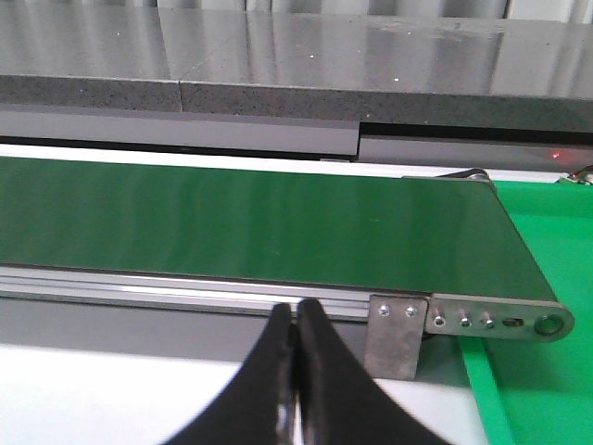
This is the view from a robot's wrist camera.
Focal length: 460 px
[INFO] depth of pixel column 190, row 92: 54.3 cm
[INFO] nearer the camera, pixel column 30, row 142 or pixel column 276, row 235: pixel column 276, row 235
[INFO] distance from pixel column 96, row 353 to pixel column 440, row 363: 23.5 cm
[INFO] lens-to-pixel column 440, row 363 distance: 31.2 cm
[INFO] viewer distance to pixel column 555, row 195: 46.3 cm
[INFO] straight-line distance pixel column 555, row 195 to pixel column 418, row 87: 19.0 cm
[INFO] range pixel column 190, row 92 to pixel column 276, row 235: 29.7 cm
